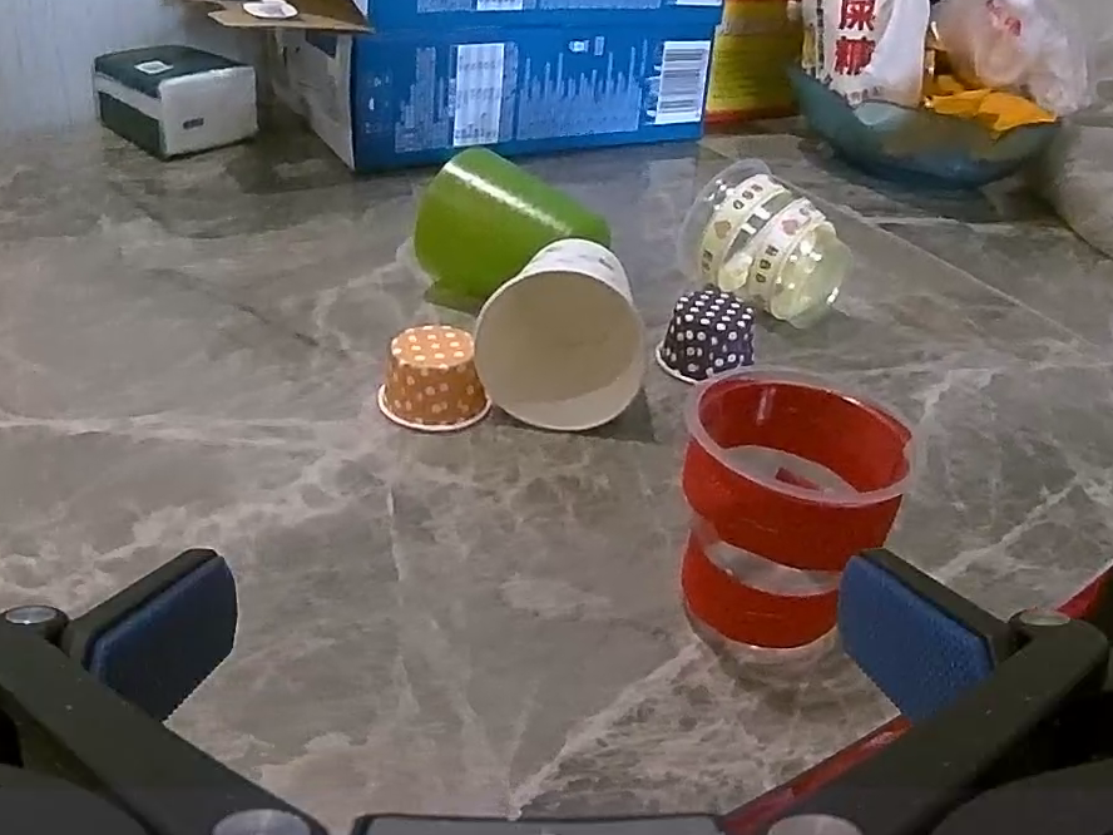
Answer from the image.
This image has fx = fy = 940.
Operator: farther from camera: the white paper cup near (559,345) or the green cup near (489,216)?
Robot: green cup
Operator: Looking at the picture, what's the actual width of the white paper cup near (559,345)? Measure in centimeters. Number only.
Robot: 6.9
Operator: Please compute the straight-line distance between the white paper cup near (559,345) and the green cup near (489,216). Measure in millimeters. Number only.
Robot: 104
